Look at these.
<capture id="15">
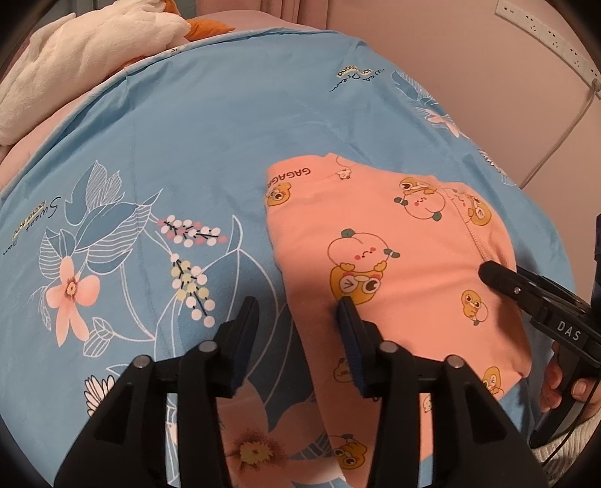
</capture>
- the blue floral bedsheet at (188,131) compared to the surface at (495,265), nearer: the surface at (495,265)
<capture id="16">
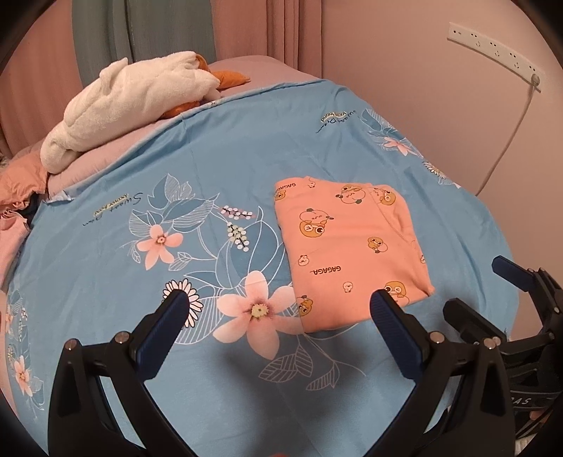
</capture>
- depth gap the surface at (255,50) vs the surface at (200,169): 52.1 cm
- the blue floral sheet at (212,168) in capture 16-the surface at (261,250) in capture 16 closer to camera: the surface at (261,250) in capture 16
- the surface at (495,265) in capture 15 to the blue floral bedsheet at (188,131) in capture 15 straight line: 33.4 cm
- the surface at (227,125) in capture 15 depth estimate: 23.8 cm
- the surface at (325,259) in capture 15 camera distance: 13.1 cm
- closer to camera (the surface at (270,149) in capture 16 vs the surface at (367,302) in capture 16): the surface at (367,302) in capture 16
